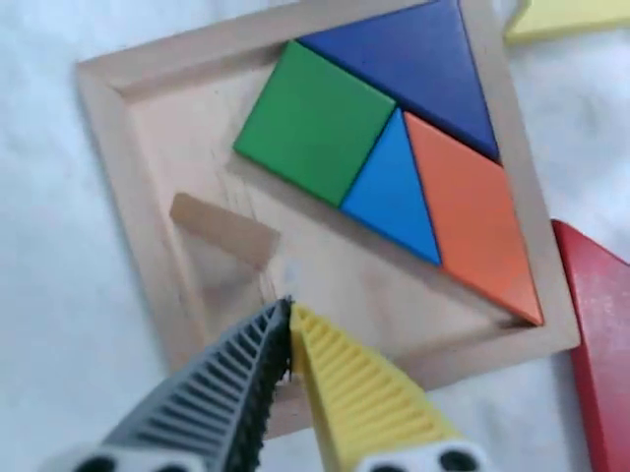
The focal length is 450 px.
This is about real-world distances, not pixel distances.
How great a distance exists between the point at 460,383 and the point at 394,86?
8.8 centimetres

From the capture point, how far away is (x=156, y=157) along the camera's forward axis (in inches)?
4.81

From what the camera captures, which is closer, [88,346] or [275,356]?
[275,356]

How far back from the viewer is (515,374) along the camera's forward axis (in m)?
0.14

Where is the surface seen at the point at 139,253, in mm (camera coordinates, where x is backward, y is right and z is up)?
(-121, -45, -6)

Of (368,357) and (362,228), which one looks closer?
(368,357)

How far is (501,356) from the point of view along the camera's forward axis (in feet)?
0.41

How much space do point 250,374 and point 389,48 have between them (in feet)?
0.28

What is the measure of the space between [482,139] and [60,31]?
118mm

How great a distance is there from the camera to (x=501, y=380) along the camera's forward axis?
0.14 m

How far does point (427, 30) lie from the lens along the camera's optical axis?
11.6cm

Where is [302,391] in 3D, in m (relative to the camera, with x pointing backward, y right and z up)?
(-0.129, -0.001, -0.046)

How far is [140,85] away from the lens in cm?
11.7

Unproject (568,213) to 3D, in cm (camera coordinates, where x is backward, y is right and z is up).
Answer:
(-13.1, 7.7, 0.5)

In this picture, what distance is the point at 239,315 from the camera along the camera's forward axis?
128 millimetres

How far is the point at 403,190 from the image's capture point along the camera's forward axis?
11.7 cm

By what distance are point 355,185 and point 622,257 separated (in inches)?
3.33

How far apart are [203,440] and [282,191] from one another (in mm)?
66

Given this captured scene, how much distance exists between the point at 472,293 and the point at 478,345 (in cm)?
1.4

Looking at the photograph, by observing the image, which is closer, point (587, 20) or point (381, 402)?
point (381, 402)

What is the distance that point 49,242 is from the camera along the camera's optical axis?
0.417 ft
